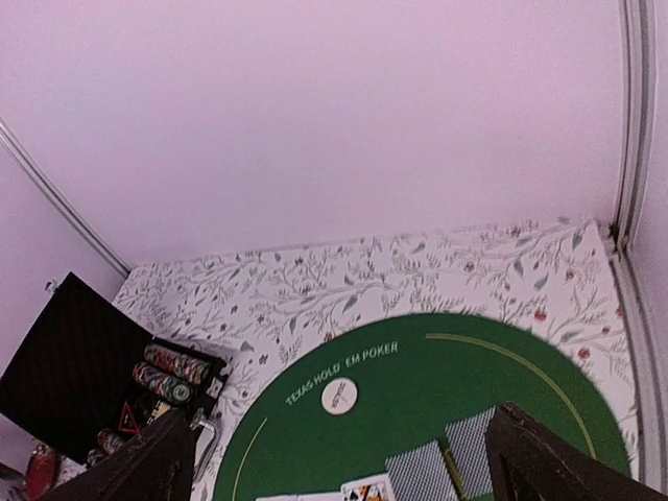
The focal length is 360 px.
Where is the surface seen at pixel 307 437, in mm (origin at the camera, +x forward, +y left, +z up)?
(392, 35, -230)

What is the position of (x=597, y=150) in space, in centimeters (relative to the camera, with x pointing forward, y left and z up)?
(35.9, -33.5, 12.5)

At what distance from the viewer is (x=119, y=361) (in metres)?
0.555

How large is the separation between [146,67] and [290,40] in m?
0.245

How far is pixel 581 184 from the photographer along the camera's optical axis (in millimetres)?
402

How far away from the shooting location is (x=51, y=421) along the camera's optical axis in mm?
432

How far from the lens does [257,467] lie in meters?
0.386

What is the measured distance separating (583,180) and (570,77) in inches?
5.87

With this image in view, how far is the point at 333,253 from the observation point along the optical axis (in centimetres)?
61.3

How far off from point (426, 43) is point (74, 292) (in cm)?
67.9

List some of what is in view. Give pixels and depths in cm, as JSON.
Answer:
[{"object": "white disc", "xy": [339, 394], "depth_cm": 41.7}]

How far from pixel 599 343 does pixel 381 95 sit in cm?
39.0

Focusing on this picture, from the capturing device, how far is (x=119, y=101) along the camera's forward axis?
503mm

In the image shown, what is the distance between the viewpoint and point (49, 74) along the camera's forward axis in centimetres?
47.5

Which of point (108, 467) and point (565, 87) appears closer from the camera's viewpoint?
point (108, 467)

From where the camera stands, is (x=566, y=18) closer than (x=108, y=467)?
No

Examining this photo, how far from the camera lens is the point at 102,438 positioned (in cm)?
45.7

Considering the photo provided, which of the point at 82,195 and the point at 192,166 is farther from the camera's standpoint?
the point at 82,195
